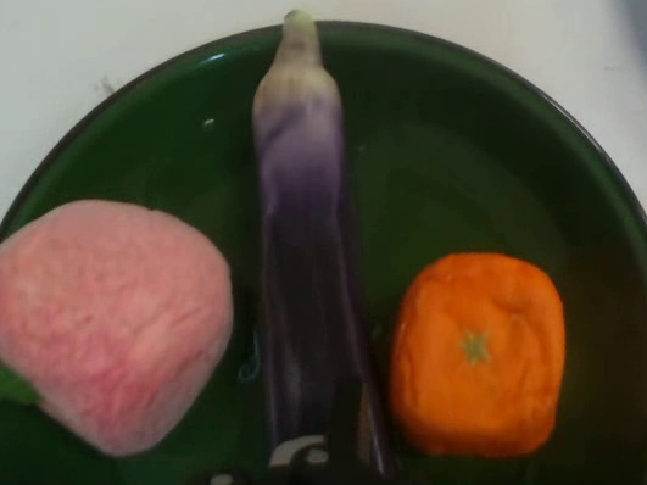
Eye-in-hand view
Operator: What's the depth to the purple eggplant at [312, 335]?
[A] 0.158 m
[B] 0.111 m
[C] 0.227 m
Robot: [C] 0.227 m
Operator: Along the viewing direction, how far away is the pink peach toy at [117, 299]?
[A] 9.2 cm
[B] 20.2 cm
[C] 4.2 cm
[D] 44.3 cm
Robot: [B] 20.2 cm
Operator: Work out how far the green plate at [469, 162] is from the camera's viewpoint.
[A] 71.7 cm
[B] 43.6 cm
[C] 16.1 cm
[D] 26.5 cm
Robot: [D] 26.5 cm
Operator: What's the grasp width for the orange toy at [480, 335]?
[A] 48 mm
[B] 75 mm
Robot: [A] 48 mm
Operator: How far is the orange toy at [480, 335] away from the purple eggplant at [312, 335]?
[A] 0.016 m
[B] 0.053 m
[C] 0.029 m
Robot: [B] 0.053 m
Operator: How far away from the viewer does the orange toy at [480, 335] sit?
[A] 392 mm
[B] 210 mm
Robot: [B] 210 mm
